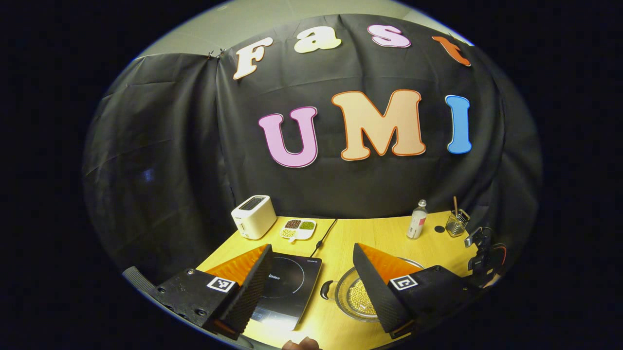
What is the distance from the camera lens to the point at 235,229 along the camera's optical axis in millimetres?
925

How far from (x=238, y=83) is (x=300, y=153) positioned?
630 mm

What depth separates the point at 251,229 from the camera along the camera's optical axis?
0.648 metres

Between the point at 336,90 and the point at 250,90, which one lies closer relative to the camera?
the point at 336,90

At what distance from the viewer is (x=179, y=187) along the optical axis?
610 mm

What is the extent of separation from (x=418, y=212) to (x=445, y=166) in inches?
10.90

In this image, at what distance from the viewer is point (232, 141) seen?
0.823 m

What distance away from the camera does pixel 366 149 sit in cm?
58.4

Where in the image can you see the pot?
(357,296)

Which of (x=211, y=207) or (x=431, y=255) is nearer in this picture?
(x=431, y=255)

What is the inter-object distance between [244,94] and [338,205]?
85.0cm

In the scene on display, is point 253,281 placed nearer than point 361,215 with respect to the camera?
Yes

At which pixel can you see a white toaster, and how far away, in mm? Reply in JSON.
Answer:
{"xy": [253, 216], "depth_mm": 655}

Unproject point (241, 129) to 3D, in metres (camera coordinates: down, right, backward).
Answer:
(-0.318, -0.398, -0.784)

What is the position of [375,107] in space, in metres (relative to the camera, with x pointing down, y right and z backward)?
(-0.308, 0.245, -0.502)

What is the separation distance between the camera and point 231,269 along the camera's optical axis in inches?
3.56

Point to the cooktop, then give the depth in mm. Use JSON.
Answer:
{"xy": [287, 287], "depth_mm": 358}

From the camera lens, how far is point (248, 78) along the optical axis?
0.635 m

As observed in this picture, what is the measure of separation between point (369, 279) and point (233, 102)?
40.29 inches

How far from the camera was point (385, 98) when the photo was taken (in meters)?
0.479
